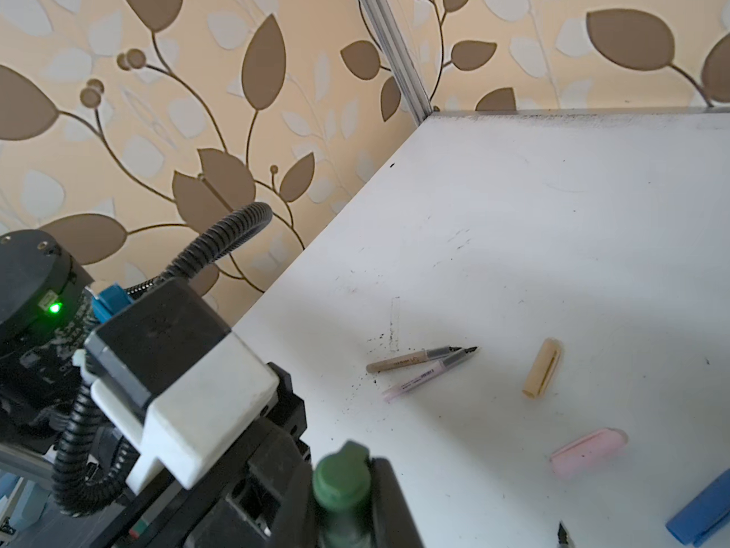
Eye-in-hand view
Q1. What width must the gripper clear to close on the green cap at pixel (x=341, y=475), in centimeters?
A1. around 1.2 centimeters

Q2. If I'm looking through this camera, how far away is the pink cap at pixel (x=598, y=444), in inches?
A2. around 11.9 inches

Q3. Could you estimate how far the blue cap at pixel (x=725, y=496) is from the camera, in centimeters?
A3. around 24.8 centimeters

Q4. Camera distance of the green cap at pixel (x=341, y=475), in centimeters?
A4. around 7.8 centimeters

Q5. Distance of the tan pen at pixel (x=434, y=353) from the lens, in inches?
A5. around 17.3 inches

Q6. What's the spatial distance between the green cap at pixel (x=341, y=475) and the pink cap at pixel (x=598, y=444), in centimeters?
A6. around 31.7 centimeters

